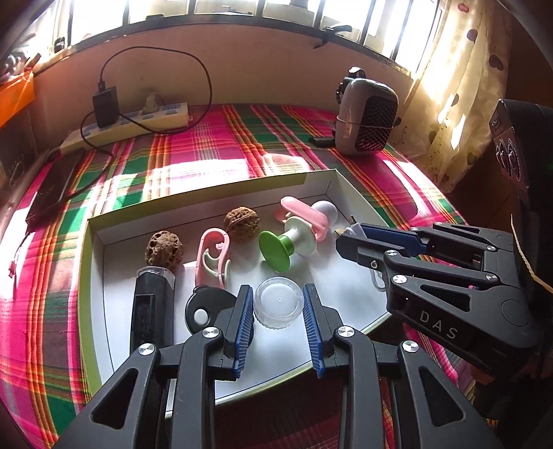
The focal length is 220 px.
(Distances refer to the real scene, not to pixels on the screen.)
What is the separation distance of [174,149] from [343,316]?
285mm

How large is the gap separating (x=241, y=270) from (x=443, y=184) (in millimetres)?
864

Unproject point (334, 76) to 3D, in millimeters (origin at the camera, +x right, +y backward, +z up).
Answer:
(148, -447, 382)

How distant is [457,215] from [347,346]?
0.389 m

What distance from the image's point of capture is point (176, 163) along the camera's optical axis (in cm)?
23.9

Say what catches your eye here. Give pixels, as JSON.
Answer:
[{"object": "clear round plastic lid", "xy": [278, 307]}]

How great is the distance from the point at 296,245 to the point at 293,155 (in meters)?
0.182

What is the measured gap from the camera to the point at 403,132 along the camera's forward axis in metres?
0.619

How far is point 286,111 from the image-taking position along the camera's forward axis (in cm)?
44.2

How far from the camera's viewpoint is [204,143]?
282mm

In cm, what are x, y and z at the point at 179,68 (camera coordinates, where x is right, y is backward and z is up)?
(-19.6, -32.3, 32.2)

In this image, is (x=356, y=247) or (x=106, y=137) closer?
(x=356, y=247)

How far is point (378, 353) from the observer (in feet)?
0.216

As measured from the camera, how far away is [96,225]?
0.130 m

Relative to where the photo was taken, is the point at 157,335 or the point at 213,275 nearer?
the point at 157,335

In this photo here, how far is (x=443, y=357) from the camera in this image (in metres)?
0.126

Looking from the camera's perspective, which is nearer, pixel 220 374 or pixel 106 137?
pixel 220 374

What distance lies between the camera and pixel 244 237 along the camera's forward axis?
0.541 feet
